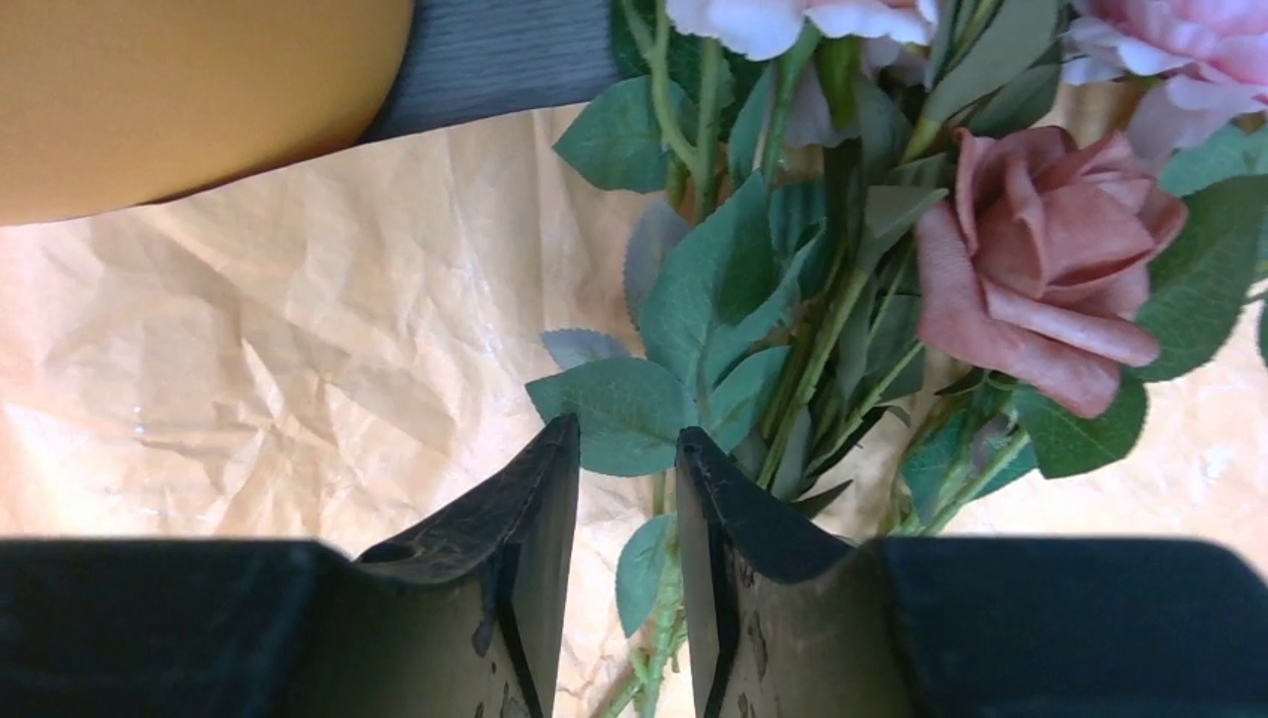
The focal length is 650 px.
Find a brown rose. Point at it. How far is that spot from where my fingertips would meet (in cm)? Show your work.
Where the fingertips would meet: pixel (624, 434), depth ≈ 14.9 cm
Brown rose: pixel (1050, 235), depth ≈ 11.1 cm
Forward = object depth - fingertip depth = 11.1 - 14.9 = -3.8 cm
Right of the fingertips ≈ 7.5 cm
Down from the fingertips ≈ -3.9 cm
Distance = √(forward² + right² + down²) = √((-3.8)² + 7.5² + (-3.9)²) = 9.3 cm
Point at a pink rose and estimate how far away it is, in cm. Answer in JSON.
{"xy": [1190, 41], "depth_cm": 11.5}
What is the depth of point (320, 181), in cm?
15.5
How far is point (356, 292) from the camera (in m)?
0.174
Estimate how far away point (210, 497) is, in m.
0.169
